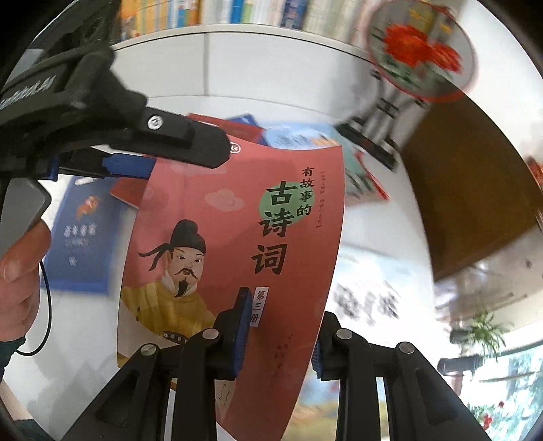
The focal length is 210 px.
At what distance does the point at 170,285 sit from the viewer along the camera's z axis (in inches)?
5.34

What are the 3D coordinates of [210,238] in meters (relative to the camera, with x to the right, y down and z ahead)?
(-0.047, -0.001, 0.151)

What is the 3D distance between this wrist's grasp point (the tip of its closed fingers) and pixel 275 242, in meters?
0.036

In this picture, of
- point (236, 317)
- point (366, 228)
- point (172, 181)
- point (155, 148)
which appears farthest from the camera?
point (366, 228)

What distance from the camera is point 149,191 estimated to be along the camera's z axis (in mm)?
144

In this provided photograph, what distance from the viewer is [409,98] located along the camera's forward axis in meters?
0.250

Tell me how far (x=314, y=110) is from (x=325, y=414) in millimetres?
553

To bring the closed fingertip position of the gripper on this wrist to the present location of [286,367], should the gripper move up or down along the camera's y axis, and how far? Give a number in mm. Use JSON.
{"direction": "down", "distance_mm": 25}

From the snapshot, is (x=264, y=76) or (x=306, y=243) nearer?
(x=306, y=243)

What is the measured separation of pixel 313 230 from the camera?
0.129m

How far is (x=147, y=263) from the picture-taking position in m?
0.136

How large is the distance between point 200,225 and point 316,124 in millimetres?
354

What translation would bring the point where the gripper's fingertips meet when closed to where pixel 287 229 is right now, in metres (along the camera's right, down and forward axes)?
(0.008, -0.044, 0.011)

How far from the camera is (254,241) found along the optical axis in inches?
5.74

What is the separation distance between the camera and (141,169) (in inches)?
5.72

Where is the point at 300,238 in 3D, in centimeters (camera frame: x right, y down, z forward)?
(1.7, -0.1, 13.1)

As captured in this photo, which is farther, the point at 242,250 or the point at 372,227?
the point at 372,227

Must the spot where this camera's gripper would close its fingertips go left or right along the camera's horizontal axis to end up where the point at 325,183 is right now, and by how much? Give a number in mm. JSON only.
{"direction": "right", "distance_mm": 38}

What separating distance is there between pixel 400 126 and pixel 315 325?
1.782 feet

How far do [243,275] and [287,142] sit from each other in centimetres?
28.1

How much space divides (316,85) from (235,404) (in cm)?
52.8

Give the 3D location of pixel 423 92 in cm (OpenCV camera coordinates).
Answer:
(25.6, -25.4, 21.6)

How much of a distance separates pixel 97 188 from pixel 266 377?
0.361 meters

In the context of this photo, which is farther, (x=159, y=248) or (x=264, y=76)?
(x=264, y=76)

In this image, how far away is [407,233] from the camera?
303 mm

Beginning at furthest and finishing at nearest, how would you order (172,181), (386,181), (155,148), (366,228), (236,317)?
(386,181) > (366,228) > (172,181) > (236,317) > (155,148)

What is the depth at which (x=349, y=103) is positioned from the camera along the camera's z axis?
38.6cm
